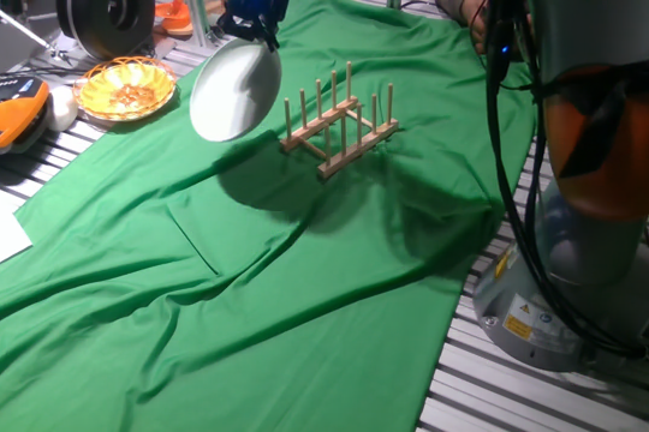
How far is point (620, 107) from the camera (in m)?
0.47
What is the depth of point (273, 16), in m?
0.86
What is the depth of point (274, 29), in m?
0.88
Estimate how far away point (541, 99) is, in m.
0.53
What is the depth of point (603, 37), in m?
0.47
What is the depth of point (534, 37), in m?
0.53
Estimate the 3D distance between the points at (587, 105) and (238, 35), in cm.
53.8
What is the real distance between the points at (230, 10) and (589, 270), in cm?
60.2
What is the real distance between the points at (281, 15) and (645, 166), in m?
0.58
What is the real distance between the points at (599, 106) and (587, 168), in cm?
5.7
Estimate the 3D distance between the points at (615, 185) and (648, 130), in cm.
5.4
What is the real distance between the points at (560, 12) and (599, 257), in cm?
30.6
